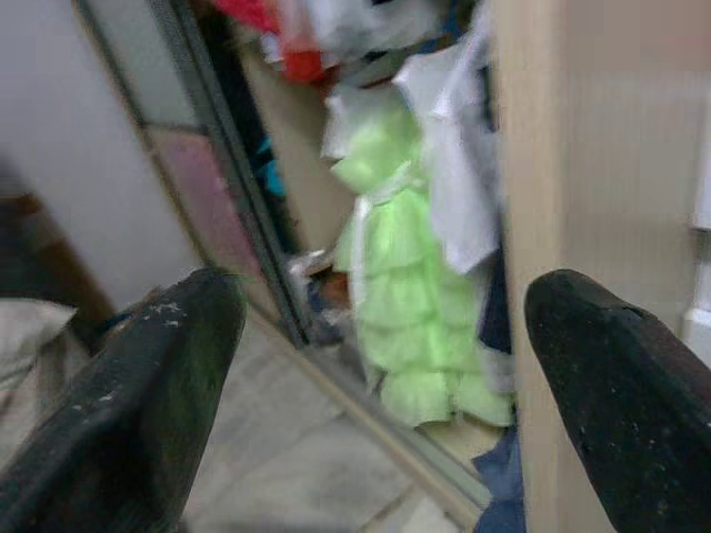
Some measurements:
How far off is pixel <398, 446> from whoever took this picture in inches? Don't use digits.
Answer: Thirty-two inches.
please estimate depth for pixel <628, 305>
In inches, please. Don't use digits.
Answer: Three inches.
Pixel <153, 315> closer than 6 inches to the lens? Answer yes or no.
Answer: Yes.
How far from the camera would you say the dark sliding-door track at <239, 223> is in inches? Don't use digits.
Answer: Thirty-eight inches.
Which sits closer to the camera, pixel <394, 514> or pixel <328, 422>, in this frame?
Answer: Pixel <394, 514>.
